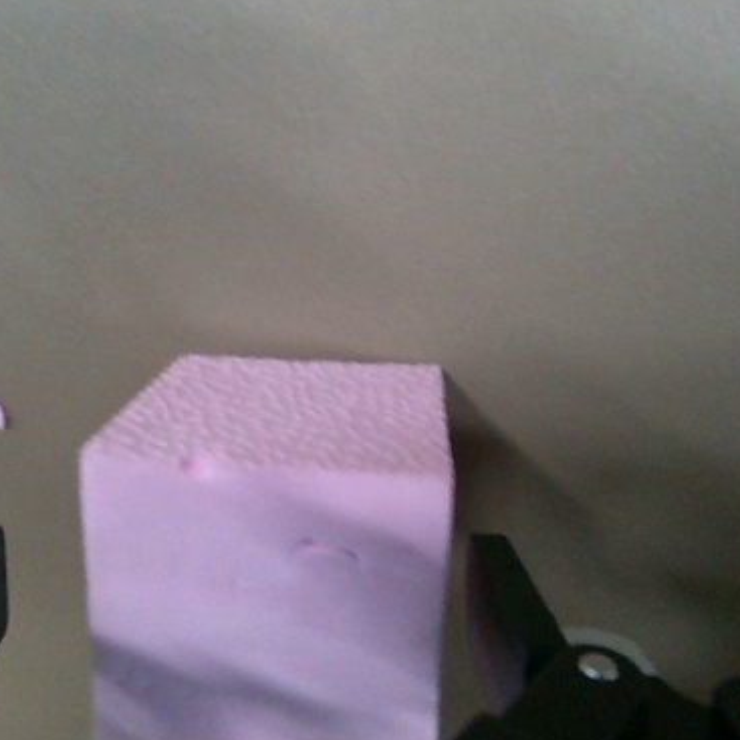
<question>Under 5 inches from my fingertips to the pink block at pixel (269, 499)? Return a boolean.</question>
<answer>True</answer>
